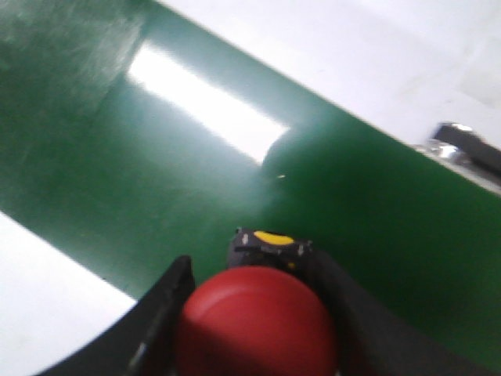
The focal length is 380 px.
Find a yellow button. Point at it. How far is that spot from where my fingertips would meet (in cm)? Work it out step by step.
Where the fingertips would meet: at (255, 284), depth ≈ 11.7 cm
Yellow button: at (274, 239), depth ≈ 11.3 cm
Ahead = object depth - fingertip depth = 11.3 - 11.7 = -0.4 cm
Right of the fingertips ≈ 0.6 cm
Down from the fingertips ≈ -1.4 cm
Distance = √(ahead² + right² + down²) = √((-0.4)² + 0.6² + (-1.4)²) = 1.6 cm
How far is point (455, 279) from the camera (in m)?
0.188
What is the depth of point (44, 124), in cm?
21.7
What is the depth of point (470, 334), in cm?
18.9
